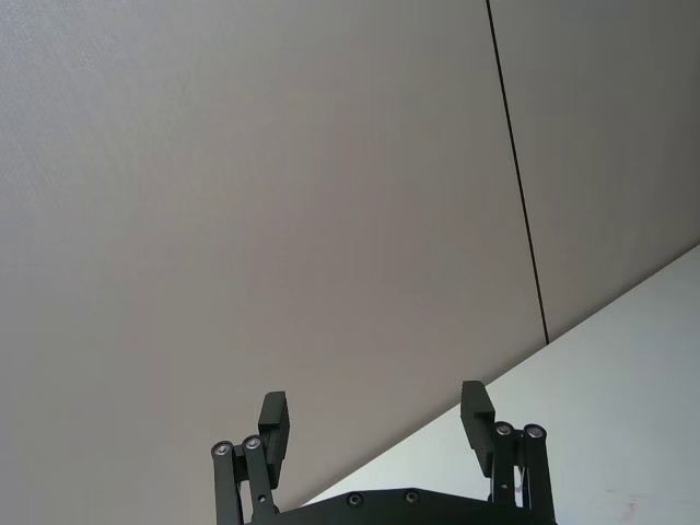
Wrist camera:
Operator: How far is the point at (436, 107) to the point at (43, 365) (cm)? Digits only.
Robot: 38.0
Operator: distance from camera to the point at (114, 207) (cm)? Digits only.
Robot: 29.8
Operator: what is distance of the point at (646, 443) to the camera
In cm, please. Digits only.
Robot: 34.9
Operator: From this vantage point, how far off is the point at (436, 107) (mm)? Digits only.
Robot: 406
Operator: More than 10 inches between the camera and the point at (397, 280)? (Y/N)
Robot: Y
